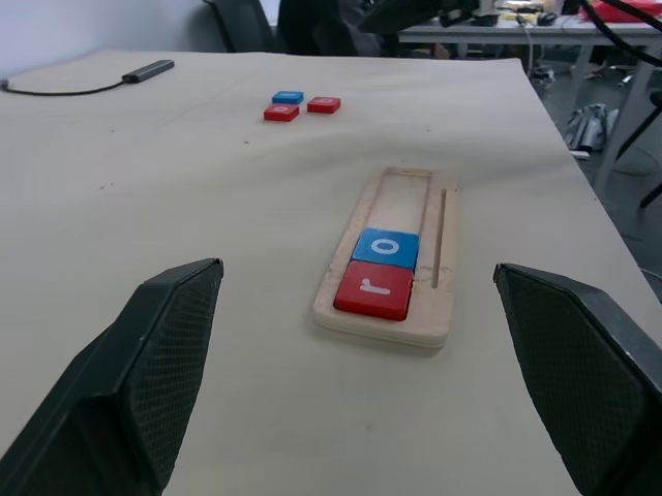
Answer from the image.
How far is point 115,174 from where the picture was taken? 0.361 metres.
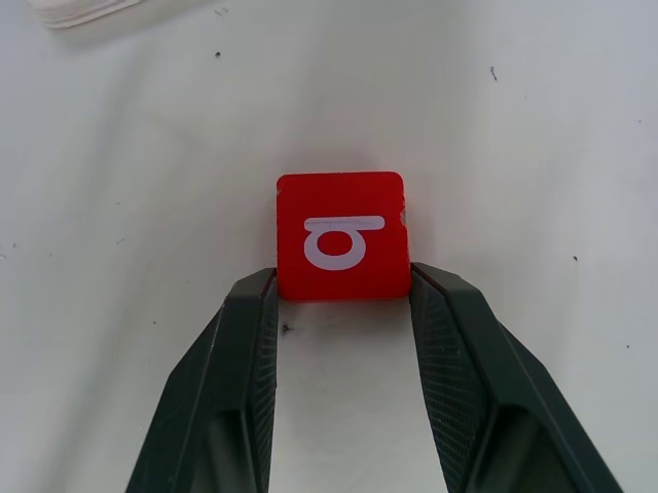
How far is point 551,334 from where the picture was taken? 0.105 metres.
